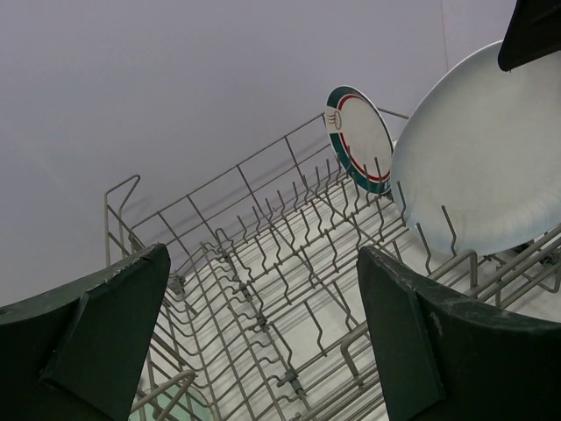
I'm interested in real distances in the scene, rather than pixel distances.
Q: How far apart, point to point, are point 39,220 and point 244,160? Tell me briefly.
A: They're about 36.6 centimetres apart.
Q: How much more distant than point 451,349 is point 244,160? Tell me briefly.
A: 59.4 centimetres, approximately.
Q: is point 126,338 nearer to camera compared to point 195,156
A: yes
Q: Depth estimate for point 142,28, please. Tell me briefly.
A: 51.3 centimetres.
Q: What's the as-the-crow-flies distance from point 142,28 to point 474,344? Tell me briefly.
A: Estimated: 59.1 centimetres.
Q: Give the depth of point 39,220 relative to the camera. Tell me briefly.
A: Depth: 56.5 centimetres.
Q: Please tell me the depth of point 474,344 as seen from the camera. Tell me briefly.
A: That's 6.1 centimetres.
